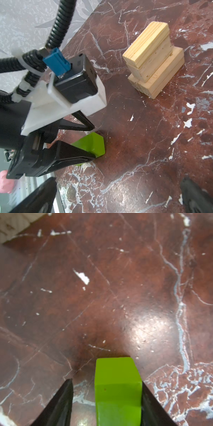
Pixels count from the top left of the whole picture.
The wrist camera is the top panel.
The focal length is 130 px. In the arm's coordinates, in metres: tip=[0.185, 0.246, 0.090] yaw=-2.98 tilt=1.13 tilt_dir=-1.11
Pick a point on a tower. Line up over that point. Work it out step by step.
Tower: pixel (153, 61)
Spot straight below the gripper: (150, 188)
Error right in the picture ≈ 0.044 m
Error up in the picture ≈ 0.143 m
Picture right, in the arm's axes = (cos(yaw), sin(yaw)) = (cos(-2.98), sin(-2.98)) = (-0.987, -0.161)
Picture up, in the arm's axes = (-sin(yaw), cos(yaw)) = (0.161, -0.987)
Move = error right · picture right + error up · picture up = 0.044 · (-0.987, -0.161) + 0.143 · (0.161, -0.987) = (-0.020, -0.148) m
Target = tip + move = (0.185, 0.246) + (-0.020, -0.148) = (0.165, 0.098) m
Distance to move = √((-0.020)² + (-0.148)²) = 0.149 m
Lined up before the move (within 0.02 m)? 0.149 ≥ 0.02, so no
